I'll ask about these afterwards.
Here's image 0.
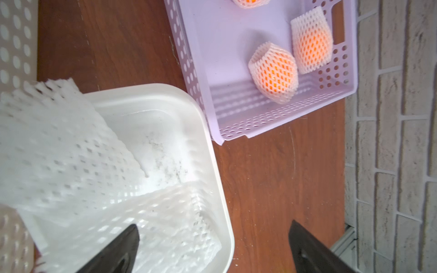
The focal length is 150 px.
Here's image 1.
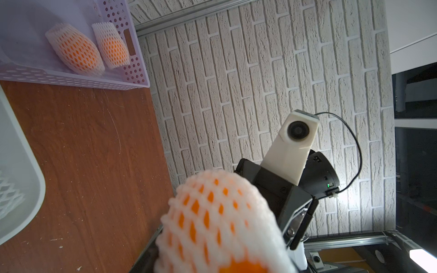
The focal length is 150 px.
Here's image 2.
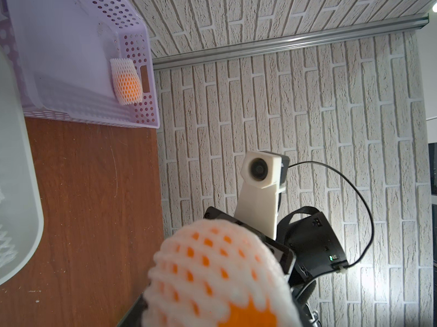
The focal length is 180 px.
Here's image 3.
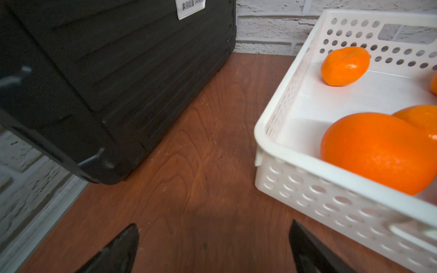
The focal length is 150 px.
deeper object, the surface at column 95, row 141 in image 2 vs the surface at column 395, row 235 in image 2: the surface at column 395, row 235 in image 2
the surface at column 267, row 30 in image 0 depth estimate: 28.6 centimeters
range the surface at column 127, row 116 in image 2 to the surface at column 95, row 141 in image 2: 13.0 centimeters
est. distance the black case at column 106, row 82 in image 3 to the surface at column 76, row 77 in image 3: 1.9 centimeters
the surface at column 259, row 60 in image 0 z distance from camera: 24.8 centimeters
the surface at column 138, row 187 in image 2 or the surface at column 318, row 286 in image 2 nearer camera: the surface at column 138, row 187 in image 2
